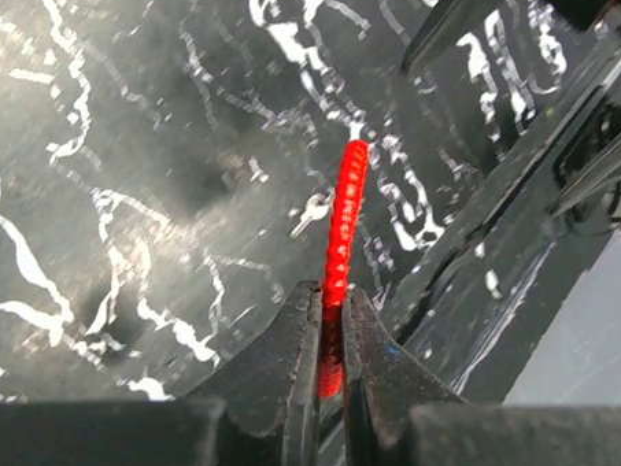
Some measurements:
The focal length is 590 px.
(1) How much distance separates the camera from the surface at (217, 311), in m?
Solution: I'd estimate 0.338 meters.
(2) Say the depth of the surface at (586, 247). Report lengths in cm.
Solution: Somewhere near 56.6 centimeters.
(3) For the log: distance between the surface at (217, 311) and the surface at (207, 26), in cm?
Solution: I get 16.0 centimeters.
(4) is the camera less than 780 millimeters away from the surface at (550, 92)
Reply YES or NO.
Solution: YES
